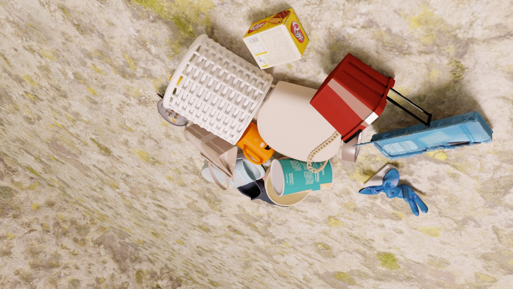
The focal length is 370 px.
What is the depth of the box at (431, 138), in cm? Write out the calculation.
Edges: (355, 145), (486, 122)
Physical span across the view ≈ 28.2 cm
Apparent span = sqrt((486 - 355)^2 + (145 - 122)^2) = 133 px
Distance = focal length * physical span / apparent span = 370 * 28.2 / 133 = 78.5 cm
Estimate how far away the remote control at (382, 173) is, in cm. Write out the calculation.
Edges: (364, 187), (390, 164)
Physical span across the view ≈ 9.6 cm
Apparent span = sqrt((390 - 364)^2 + (187 - 164)^2) = 35 px
Distance = focal length * physical span / apparent span = 370 * 9.6 / 35 = 101.5 cm
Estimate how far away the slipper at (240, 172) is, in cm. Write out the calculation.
Edges: (203, 177), (262, 165)
Physical span across the view ≈ 18.8 cm
Apparent span = sqrt((262 - 203)^2 + (177 - 165)^2) = 60 px
Distance = focal length * physical span / apparent span = 370 * 18.8 / 60 = 115.9 cm
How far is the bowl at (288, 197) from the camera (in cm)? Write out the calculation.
Edges: (266, 170), (304, 198)
Physical span across the view ≈ 13.9 cm
Apparent span = sqrt((304 - 266)^2 + (198 - 170)^2) = 47 px
Distance = focal length * physical span / apparent span = 370 * 13.9 / 47 = 109.4 cm
